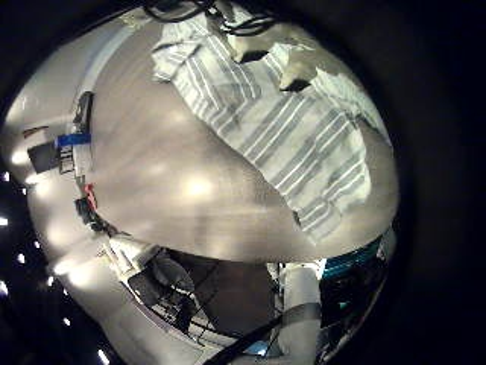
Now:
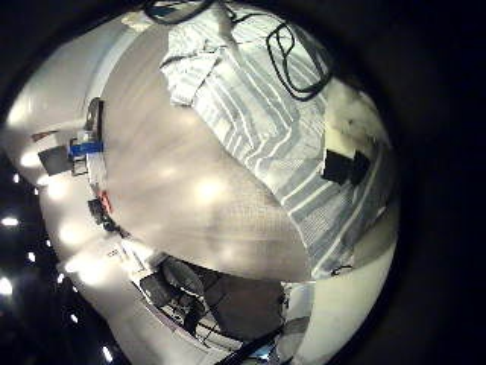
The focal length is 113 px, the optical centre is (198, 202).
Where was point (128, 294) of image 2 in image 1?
[118, 295]
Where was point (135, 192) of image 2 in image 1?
[120, 180]
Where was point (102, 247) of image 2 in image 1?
[90, 247]
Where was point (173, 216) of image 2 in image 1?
[157, 200]
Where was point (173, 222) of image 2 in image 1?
[157, 207]
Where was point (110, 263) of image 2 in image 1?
[98, 264]
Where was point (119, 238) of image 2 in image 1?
[106, 238]
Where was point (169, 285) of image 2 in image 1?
[158, 283]
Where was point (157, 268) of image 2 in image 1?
[145, 266]
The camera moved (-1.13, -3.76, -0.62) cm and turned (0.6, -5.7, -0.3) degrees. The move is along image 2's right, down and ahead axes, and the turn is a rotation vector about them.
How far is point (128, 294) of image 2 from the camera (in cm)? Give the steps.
Match in image 1: (118, 295)
Lens distortion: too large to triangulate
Depth by eye ≈ 299.6 cm
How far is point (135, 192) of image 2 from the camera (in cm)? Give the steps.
Match in image 1: (120, 180)
Lens distortion: too large to triangulate
Depth by eye ≈ 37.3 cm
